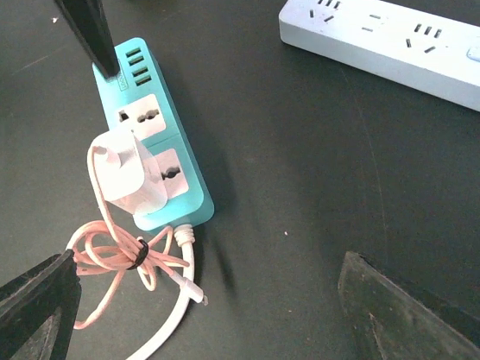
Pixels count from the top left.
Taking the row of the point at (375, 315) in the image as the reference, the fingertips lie above it.
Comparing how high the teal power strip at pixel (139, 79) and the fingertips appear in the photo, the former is higher.
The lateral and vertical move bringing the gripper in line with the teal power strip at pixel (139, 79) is 54 millimetres to the left and 9 millimetres up.
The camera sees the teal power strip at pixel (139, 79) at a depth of 263 millimetres.
